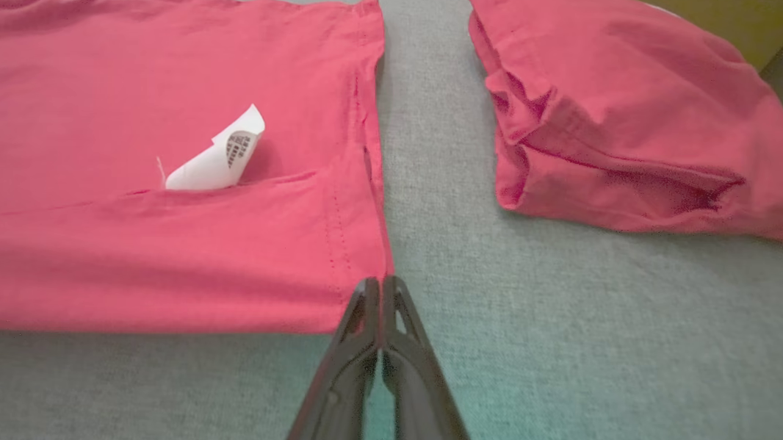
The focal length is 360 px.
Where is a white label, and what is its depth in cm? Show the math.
Location: (217, 156)
Endpoints: (190, 190), (263, 127)
Size in the image = sqrt((263 - 190)^2 + (190 - 127)^2) = 96 px
Actual size: about 4.0 cm
Distance = focal length * actual size / size in the image = 360 * 4.0 / 96 = 15.0 cm
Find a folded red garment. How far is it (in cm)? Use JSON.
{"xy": [640, 112], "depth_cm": 14.9}
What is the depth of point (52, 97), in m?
0.190
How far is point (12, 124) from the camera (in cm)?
17.7
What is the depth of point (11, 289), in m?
0.121
